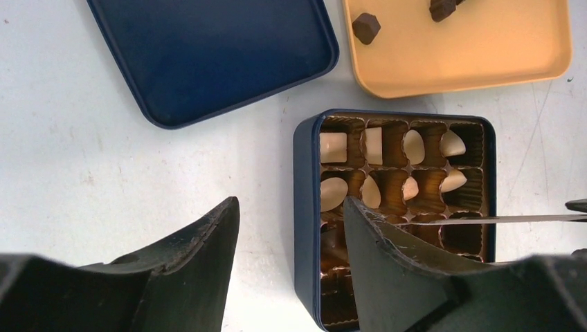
**Question:** Roughly where is the brown gridded insert relative to the camera, in inches? Use x right, y down, z forward for the axes and give x, y, z.
**Answer:** (6.7, 2.9, 11.9)

**Question:** how far is the dark blue lid from the camera along each axis (x right, y down, z forward)? give three numbers in inches.
**Answer:** (-2.9, -3.9, 10.2)

